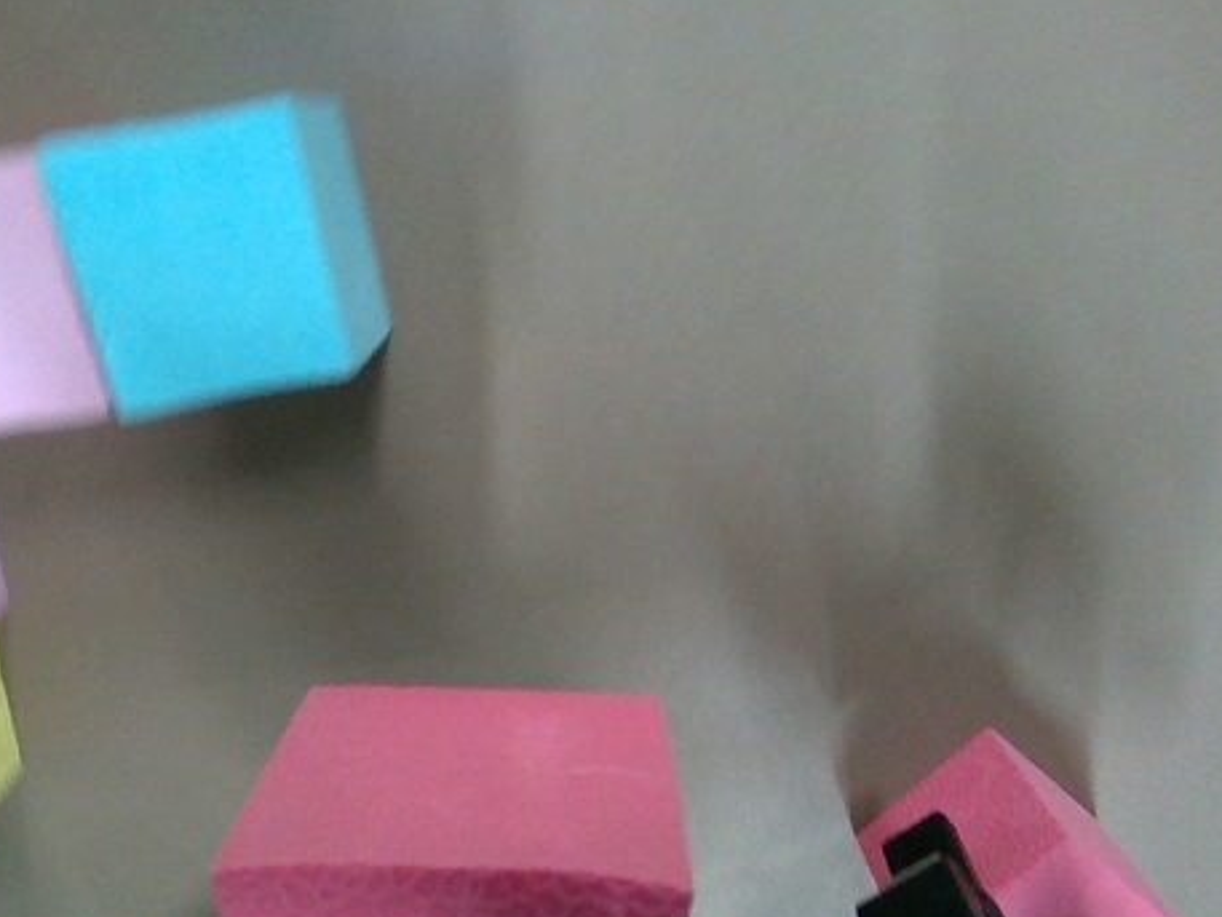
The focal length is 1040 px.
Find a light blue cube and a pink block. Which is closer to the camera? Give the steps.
Light blue cube: at (215, 231), depth ≈ 22.9 cm
Pink block: at (453, 886), depth ≈ 12.5 cm
Depths: 12.5 < 22.9
Answer: pink block
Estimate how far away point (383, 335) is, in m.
0.280
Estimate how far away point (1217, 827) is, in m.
0.354
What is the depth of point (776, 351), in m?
0.295
